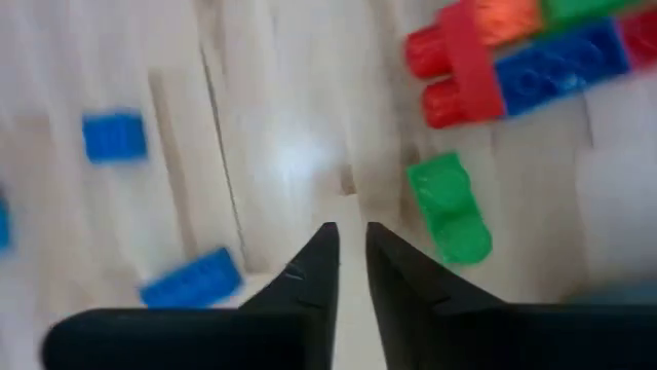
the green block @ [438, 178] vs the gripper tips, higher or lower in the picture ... higher
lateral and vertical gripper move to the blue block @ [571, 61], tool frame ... 5 inches right and 2 inches up
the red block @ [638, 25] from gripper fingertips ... 7 inches
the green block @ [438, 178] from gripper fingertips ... 3 inches
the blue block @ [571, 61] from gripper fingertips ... 6 inches
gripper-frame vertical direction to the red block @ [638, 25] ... up
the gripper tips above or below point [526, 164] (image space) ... below
